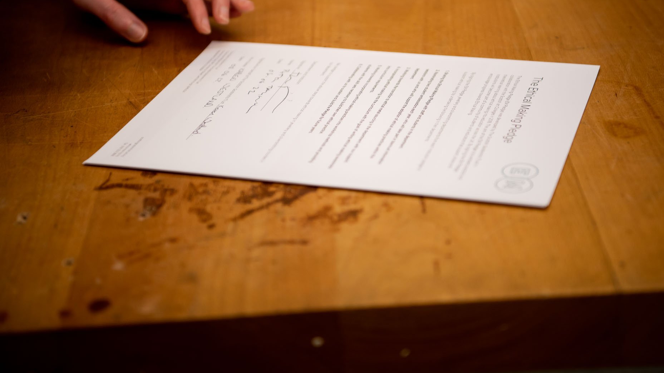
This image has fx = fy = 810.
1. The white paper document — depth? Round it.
0.51 m.
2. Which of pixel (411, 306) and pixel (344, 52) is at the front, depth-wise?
Pixel (411, 306).
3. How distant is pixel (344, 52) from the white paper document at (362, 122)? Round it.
0.10 m.
